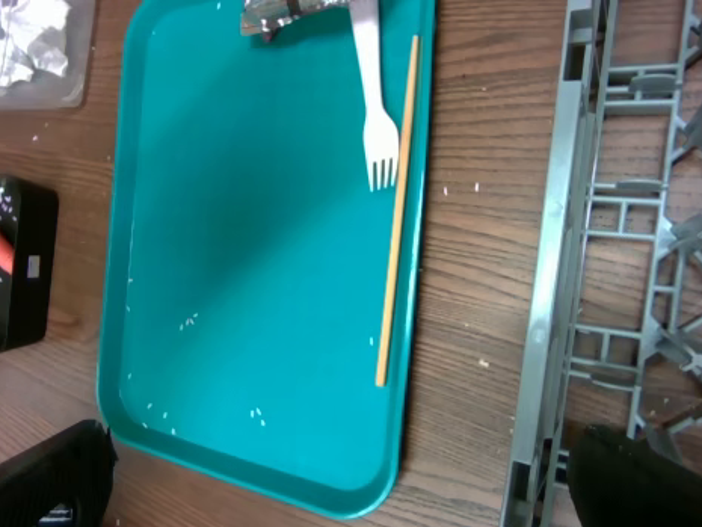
What lateral offset do the fingertips have to make up to be aligned with the fork?
A) 0.026 m to the right
B) 0.026 m to the left
=> A)
How far back from the lens is the fork?
A) 0.337 m
B) 0.676 m
C) 0.168 m
D) 0.084 m
=> A)
quick check: the teal tray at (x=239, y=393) left or right of the tool tip
A) left
B) right
=> A)
Question for the scene: gripper goes 0.5 m ahead in its facing direction — is the teal tray still beyond it?
A) No
B) Yes
=> A)
